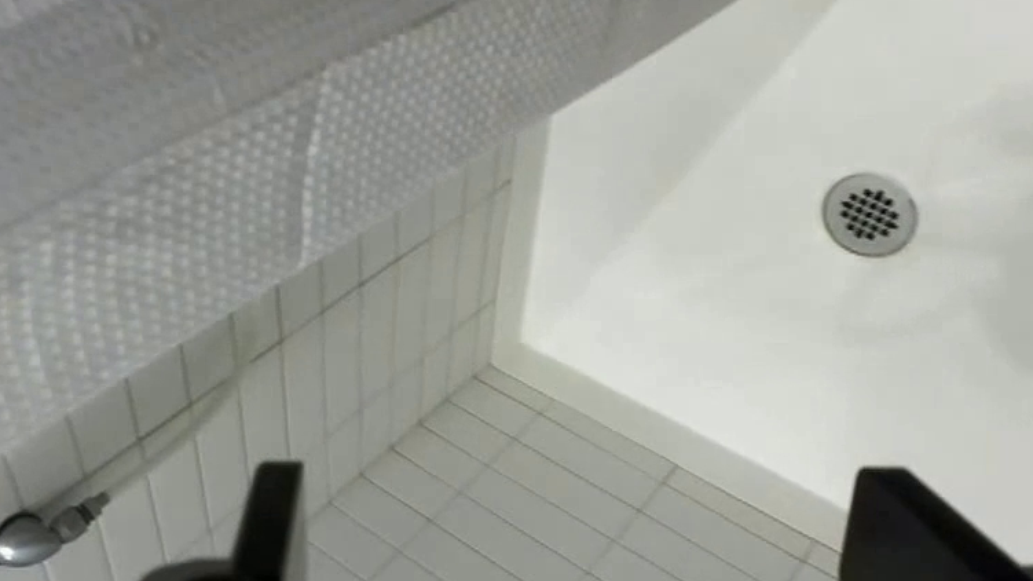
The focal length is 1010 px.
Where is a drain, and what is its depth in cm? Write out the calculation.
Pixel: (865, 209)
Edge pixels: (870, 174), (870, 256)
Size in the image = 256 - 174 = 82 px
Actual size ≈ 10.9 cm
Depth = focal length · actual size / size in the image = 1010 · 10.9 / 82 = 134.3 cm
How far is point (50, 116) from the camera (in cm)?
40.5
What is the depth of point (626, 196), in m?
1.517
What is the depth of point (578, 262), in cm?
165.3
